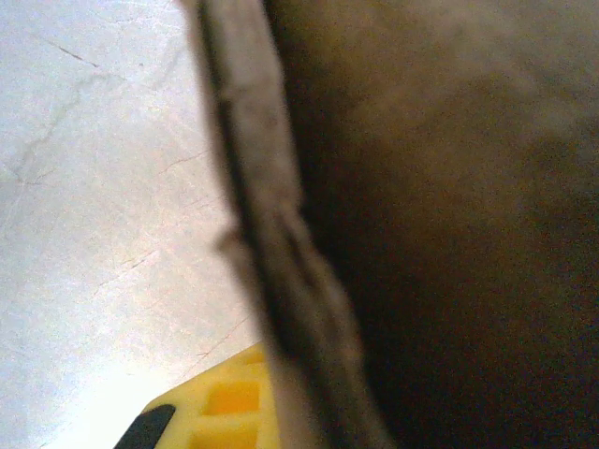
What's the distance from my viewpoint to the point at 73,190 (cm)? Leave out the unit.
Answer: 18.9
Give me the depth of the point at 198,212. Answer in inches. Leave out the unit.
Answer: 9.3
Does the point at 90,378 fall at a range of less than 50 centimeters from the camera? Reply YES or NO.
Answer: YES
